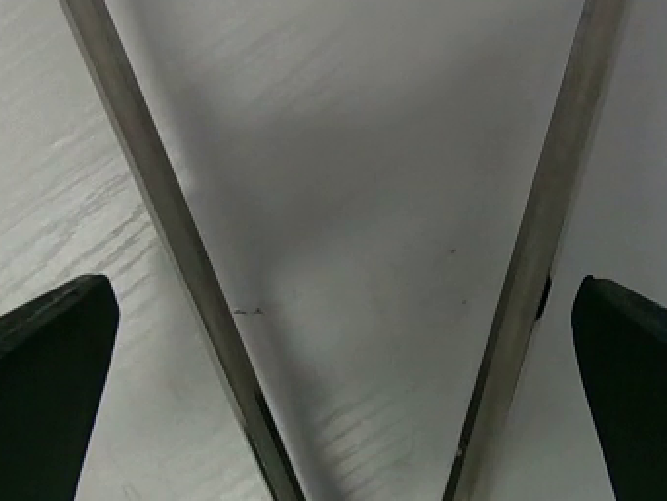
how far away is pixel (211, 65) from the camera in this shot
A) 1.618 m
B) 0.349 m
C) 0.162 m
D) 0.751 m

C) 0.162 m

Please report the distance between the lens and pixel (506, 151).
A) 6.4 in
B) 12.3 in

A) 6.4 in

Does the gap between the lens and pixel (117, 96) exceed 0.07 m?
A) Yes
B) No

A) Yes

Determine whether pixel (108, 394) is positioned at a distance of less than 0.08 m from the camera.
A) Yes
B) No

B) No

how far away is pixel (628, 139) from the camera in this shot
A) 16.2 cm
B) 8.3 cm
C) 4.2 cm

A) 16.2 cm

